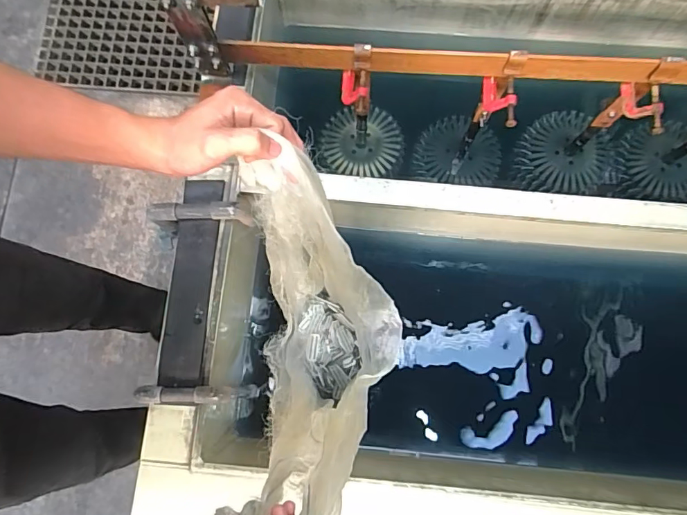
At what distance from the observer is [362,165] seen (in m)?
1.195

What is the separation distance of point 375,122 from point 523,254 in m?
0.532

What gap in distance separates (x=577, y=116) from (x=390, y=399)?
83.8 cm

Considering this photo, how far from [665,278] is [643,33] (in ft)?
2.101

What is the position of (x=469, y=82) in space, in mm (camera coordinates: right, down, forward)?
(357, -496, 1307)

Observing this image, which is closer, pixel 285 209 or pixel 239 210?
pixel 285 209

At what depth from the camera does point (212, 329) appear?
81.8 cm

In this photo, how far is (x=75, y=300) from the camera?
739 millimetres

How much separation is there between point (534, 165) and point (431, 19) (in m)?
0.442

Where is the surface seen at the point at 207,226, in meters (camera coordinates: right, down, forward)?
(-0.250, -0.058, 0.848)

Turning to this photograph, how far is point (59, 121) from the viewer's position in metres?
0.345

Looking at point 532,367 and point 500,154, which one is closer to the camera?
point 532,367

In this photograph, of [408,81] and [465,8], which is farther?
[408,81]

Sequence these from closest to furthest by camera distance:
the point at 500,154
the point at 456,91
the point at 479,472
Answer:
the point at 479,472, the point at 500,154, the point at 456,91

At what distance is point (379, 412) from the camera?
3.552ft

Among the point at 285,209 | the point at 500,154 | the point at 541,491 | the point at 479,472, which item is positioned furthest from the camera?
the point at 500,154

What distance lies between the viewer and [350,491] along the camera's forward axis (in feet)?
2.485

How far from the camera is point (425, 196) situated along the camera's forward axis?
0.851 meters

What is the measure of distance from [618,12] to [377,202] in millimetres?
724

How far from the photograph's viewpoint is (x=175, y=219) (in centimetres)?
84.3

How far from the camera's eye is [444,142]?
1.223m

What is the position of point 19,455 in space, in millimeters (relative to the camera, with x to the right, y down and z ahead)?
(-394, 241, 560)

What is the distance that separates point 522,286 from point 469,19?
0.663 metres
